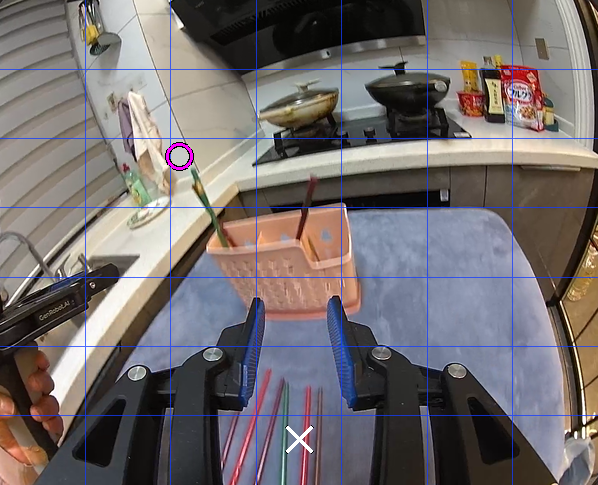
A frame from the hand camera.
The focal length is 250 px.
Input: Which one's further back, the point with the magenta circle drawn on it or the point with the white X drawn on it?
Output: the point with the magenta circle drawn on it
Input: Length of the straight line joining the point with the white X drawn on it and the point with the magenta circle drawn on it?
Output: 0.920 m
